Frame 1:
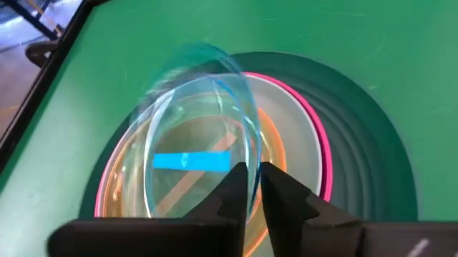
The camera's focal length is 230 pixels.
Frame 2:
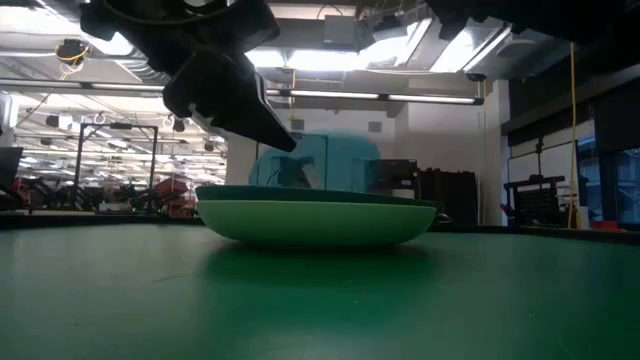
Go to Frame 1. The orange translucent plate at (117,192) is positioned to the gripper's left.
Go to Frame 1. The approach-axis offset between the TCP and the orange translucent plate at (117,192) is 49 mm.
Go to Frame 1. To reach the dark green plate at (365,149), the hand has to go right.
